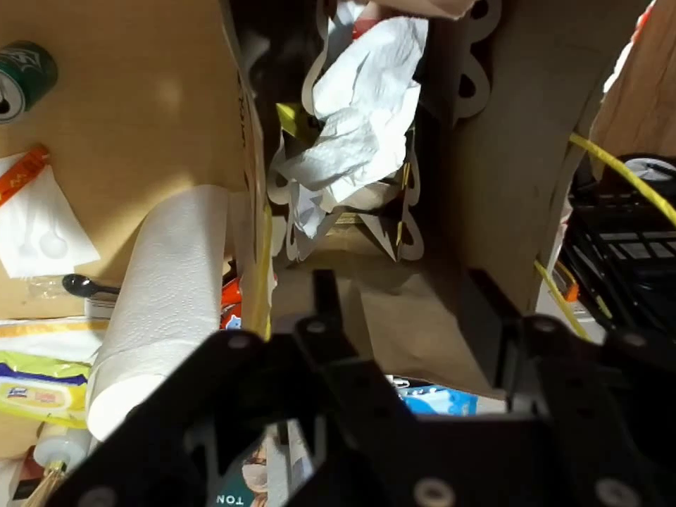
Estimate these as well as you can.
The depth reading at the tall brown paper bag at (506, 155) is 34.6 cm.
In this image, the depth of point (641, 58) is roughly 150.8 cm.
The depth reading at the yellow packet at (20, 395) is 73.4 cm.
